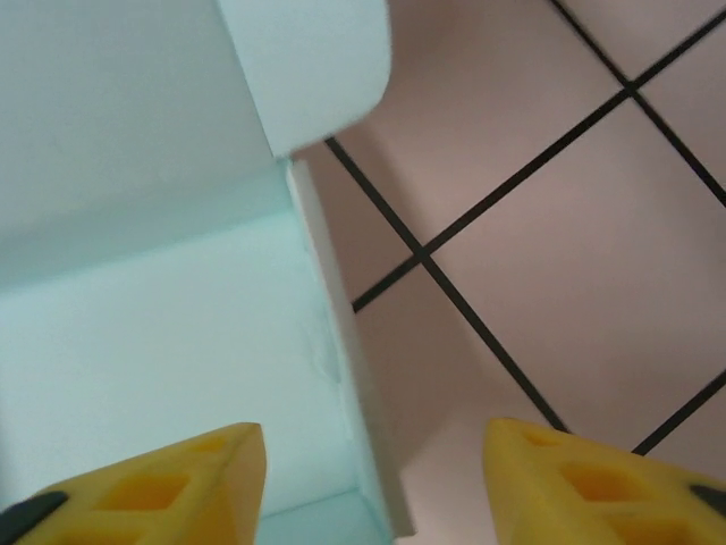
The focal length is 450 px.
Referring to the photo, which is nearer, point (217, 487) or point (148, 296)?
point (217, 487)

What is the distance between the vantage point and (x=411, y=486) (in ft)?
0.494

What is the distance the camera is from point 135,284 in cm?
15.5

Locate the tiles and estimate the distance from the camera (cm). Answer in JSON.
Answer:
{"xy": [545, 295], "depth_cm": 15.7}

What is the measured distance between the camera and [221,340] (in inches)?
6.05

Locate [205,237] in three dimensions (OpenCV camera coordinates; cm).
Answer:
(-5.5, -1.4, 15.6)

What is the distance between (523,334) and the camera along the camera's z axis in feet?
0.512

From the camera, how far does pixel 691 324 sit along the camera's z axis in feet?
0.516

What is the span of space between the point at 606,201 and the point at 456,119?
0.062 metres

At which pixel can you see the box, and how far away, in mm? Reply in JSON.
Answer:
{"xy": [137, 204], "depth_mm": 120}

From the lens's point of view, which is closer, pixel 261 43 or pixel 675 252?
pixel 261 43

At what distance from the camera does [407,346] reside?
155mm

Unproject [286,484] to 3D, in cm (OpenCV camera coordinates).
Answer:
(-2.6, 6.9, 15.0)

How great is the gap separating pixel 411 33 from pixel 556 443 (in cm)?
14.9

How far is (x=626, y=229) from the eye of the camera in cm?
16.0

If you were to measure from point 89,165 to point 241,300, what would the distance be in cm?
6.3

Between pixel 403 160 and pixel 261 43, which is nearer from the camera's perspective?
pixel 261 43

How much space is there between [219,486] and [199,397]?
0.090m

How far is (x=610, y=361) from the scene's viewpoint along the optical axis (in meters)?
0.156
